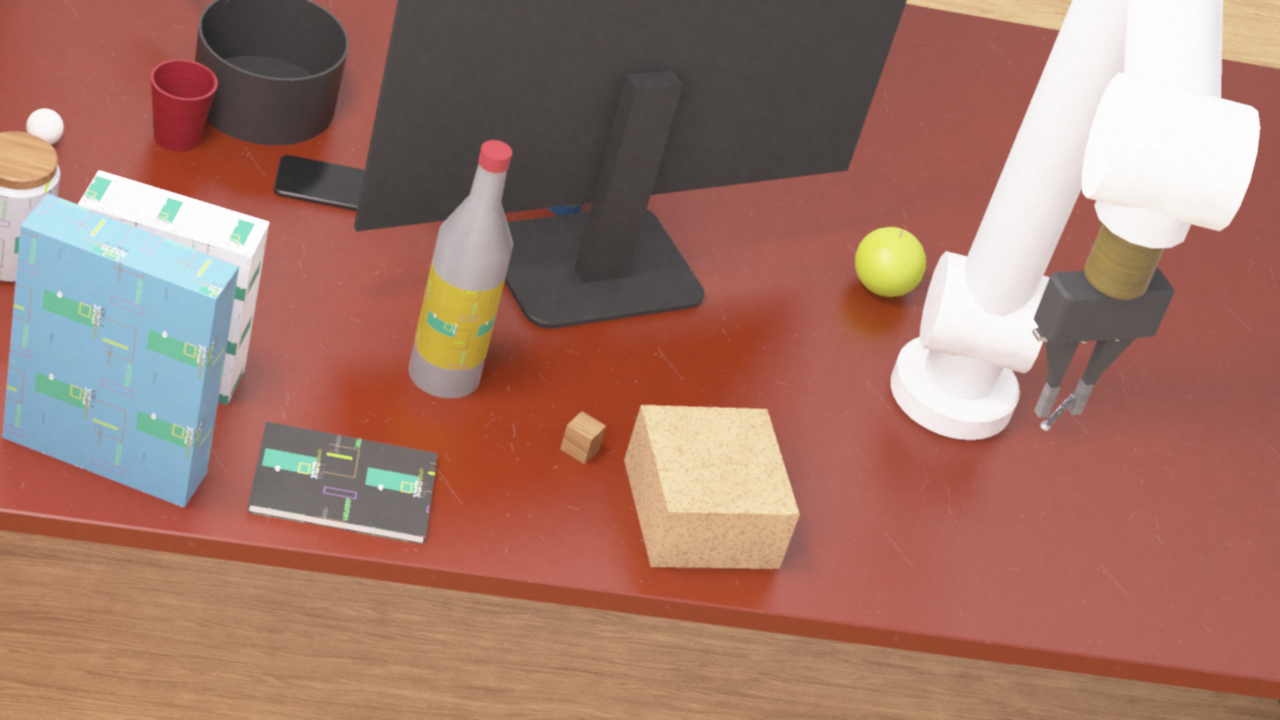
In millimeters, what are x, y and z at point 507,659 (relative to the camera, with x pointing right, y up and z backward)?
(-176, -399, -3507)

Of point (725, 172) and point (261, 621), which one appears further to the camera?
point (261, 621)

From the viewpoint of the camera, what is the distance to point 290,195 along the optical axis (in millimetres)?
2916

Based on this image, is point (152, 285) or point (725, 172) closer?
point (152, 285)

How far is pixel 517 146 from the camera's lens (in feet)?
9.039

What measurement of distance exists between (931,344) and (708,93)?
0.359m

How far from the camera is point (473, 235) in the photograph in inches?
102.71

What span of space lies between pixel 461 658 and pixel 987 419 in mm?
942

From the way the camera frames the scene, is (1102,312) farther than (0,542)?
No

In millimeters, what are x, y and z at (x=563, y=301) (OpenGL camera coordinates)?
(-84, 64, -2879)

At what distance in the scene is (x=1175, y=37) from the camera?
7.282 ft

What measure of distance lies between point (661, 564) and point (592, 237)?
1.394ft

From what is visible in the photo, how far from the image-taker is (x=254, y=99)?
2.935 metres

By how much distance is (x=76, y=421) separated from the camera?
8.253ft

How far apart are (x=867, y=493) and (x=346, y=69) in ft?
2.738

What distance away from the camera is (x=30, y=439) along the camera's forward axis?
254.9cm

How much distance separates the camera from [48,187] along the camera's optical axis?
266.0 cm
